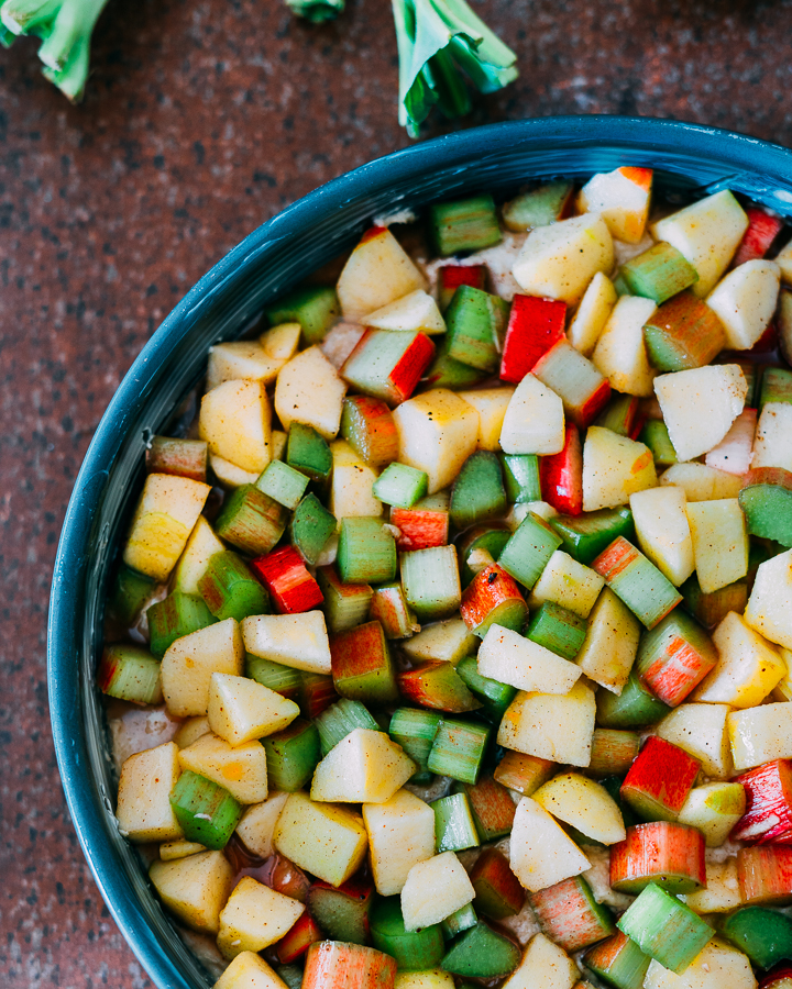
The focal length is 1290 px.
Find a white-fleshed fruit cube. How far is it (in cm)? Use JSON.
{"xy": [398, 839], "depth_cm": 29.8}
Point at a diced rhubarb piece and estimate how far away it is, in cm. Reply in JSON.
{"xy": [659, 858], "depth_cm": 29.4}
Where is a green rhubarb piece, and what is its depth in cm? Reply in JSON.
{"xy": [664, 929], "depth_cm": 29.1}
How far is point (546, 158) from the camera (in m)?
0.311
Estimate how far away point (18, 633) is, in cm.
34.1
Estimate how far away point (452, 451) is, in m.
0.311
